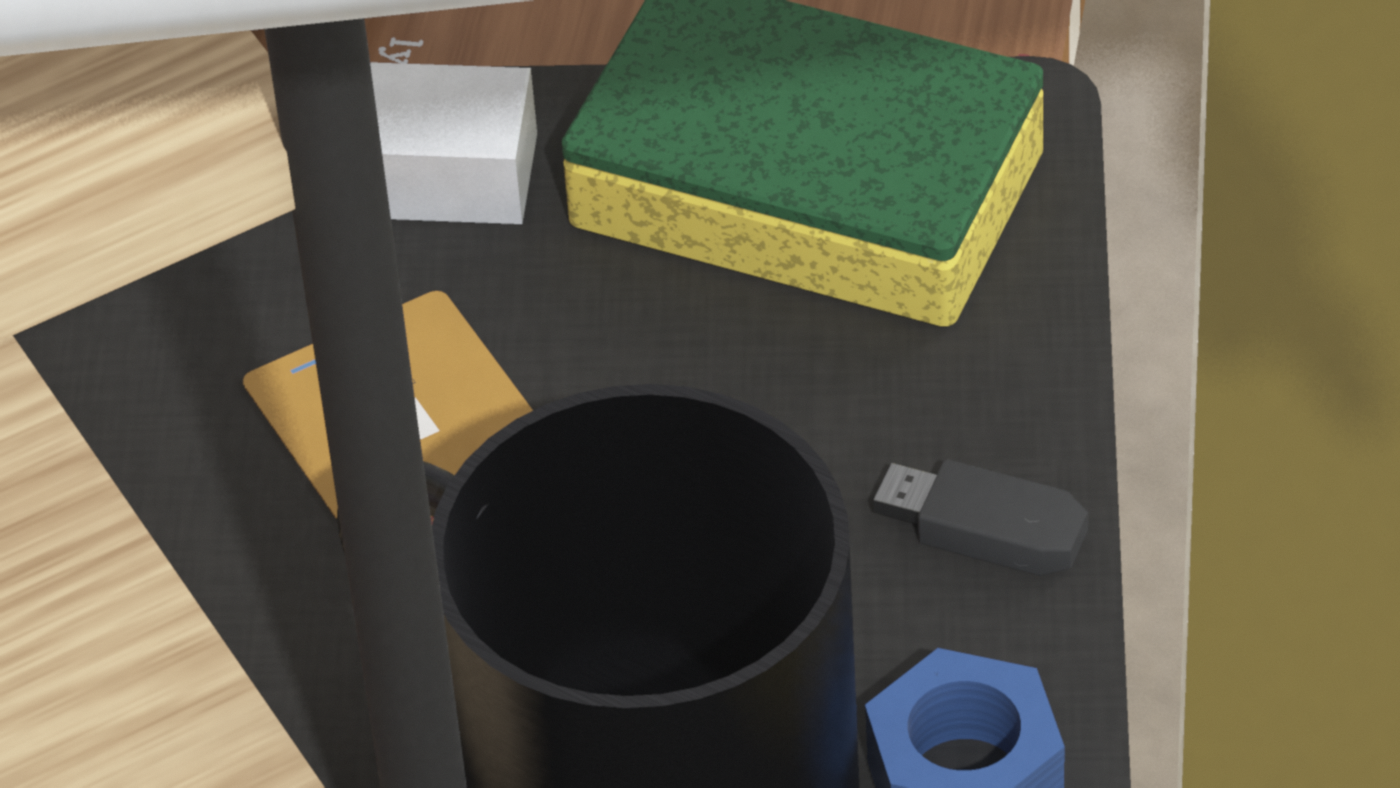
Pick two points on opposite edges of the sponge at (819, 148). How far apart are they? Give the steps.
Real span ~ 10.5 cm
Endpoints: (593, 87), (1016, 202)
Span in the image = sqrt((1016 - 593)**2 + (202 - 87)**2) = 438 px
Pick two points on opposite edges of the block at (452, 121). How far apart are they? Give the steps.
Real span ~ 3.8 cm
Endpoints: (449, 220), (454, 65)
Span in the image = sqrt((454 - 449)**2 + (220 - 65)**2) = 155 px
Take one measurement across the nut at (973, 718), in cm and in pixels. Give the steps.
Real span ~ 4.0 cm
Endpoints: (866, 718), (1053, 718)
Span in the image = 1053 - 866 = 187 px
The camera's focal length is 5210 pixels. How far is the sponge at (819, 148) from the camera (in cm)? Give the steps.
Distance from the camera = focal length * real span / span in the image = 5210 * 10.5 / 438 = 124.9 cm
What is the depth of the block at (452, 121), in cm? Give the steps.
Distance from the camera = focal length * real span / span in the image = 5210 * 3.8 / 155 = 127.7 cm
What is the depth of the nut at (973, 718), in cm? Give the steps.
Distance from the camera = focal length * real span / span in the image = 5210 * 4.0 / 187 = 111.4 cm
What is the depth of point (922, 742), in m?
1.14
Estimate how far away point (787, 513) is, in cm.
110.4
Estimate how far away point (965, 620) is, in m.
1.17
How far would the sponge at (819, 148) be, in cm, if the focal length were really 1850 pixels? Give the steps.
Distance from the camera = focal length * real span / span in the image = 1850 * 10.5 / 438 = 44.3 cm
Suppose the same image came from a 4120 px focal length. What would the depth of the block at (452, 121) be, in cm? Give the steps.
Distance from the camera = focal length * real span / span in the image = 4120 * 3.8 / 155 = 101.0 cm
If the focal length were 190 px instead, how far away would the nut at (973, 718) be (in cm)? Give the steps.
Distance from the camera = focal length * real span / span in the image = 190 * 4.0 / 187 = 4.1 cm
